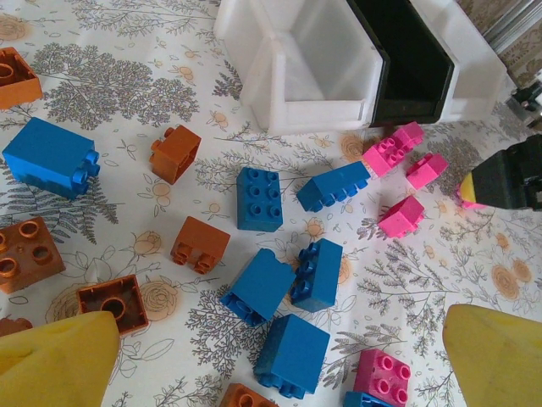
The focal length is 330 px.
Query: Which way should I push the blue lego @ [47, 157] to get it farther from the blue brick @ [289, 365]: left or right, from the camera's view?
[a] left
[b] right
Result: a
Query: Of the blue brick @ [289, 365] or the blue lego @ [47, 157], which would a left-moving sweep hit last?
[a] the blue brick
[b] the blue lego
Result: b
